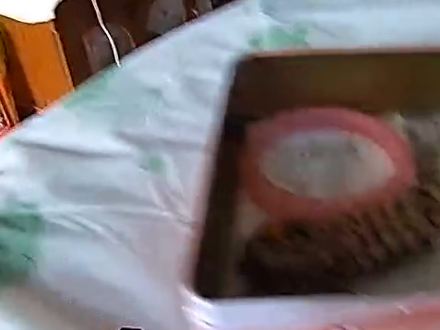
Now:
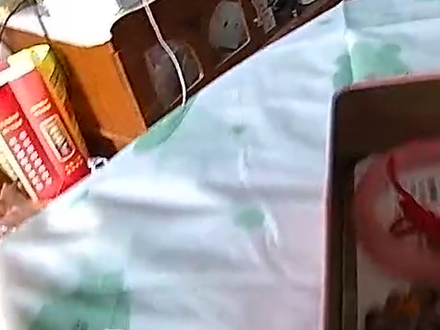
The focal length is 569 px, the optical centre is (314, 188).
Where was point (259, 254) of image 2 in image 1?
[158, 193]
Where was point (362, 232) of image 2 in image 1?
[247, 180]
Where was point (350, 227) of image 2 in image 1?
[236, 174]
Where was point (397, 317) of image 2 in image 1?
[263, 242]
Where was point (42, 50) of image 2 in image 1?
out of view
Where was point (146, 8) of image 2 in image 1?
out of view
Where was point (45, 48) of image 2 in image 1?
out of view
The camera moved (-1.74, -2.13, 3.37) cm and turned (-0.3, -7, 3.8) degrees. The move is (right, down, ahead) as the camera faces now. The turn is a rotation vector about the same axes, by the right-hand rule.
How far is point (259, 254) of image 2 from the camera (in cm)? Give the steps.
Same point in image 1: (158, 193)
Lens distortion: too large to triangulate
Depth by eye ≈ 22.4 cm
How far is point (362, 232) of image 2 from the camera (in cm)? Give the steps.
Same point in image 1: (247, 180)
Lens distortion: small
Without the rotation = (247, 180) rotated by (0.3, 7, -3.8) degrees = (316, 179)
Parallax in y = 179 - 232 = -53 px
Pixels from centre = 179 - 188 = -9 px
Depth = (focal length * move down - pixels from centre * move ahead) / parallax = (569 * (-2.13) - (-9) * 3.37) / (-53) = (-1211.97 - (-30.33)) / (-53) = -1181.64 / (-53) = 22.3 cm
